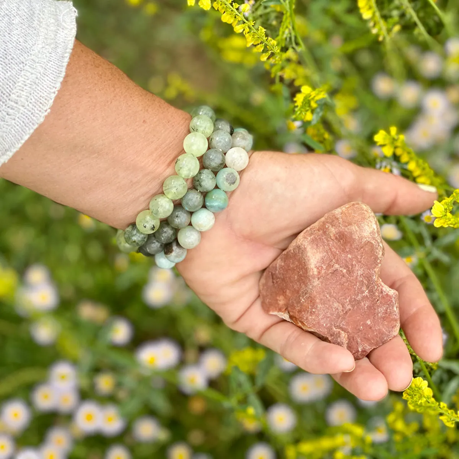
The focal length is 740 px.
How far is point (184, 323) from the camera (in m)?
0.447
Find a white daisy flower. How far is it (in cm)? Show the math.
Pixel: (340, 413)
Edges: (325, 417), (355, 409)
Span in the image = √((355 − 325)² + (417 − 409)²) = 31 px
Physical span ≈ 1.8 cm
Distance from the camera = focal length × physical span / span in the image = 740 × 1.8 / 31 = 43.0 cm
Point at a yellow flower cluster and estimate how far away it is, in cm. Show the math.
Pixel: (406, 156)
Edges: (379, 131), (440, 186)
Span in the image = √((440 − 379)² + (186 − 131)²) = 82 px
Physical span ≈ 3.8 cm
Distance from the camera = focal length × physical span / span in the image = 740 × 3.8 / 82 = 34.3 cm
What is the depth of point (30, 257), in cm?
50.5
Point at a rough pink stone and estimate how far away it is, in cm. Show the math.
Pixel: (335, 282)
Edges: (314, 223), (362, 358)
Span in the image = √((362 − 314)² + (358 − 223)²) = 143 px
Physical span ≈ 6.3 cm
Distance from the camera = focal length × physical span / span in the image = 740 × 6.3 / 143 = 32.6 cm
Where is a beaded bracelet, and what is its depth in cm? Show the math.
Pixel: (193, 199)
Edges: (149, 255), (231, 127)
Span in the image = √((231 − 149)² + (255 − 127)²) = 152 px
Physical span ≈ 7.0 cm
Distance from the camera = focal length × physical span / span in the image = 740 × 7.0 / 152 = 34.1 cm
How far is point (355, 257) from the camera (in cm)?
32.5
